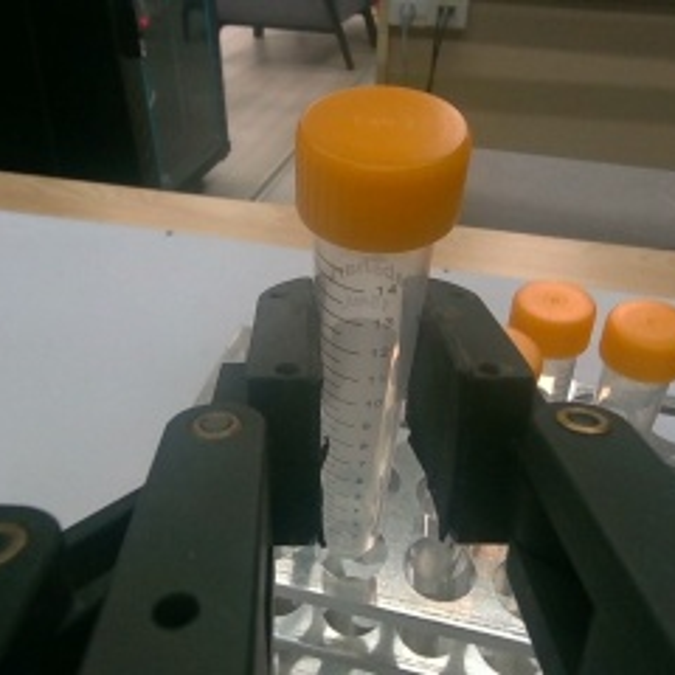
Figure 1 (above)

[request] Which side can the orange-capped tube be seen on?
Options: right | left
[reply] right
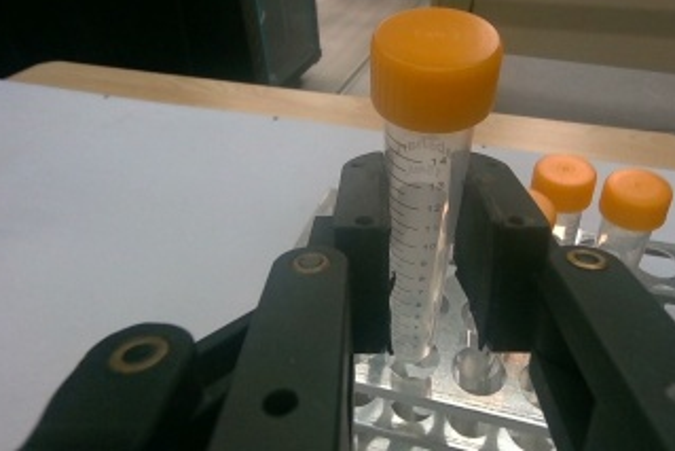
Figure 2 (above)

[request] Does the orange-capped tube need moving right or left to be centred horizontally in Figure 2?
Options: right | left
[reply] left
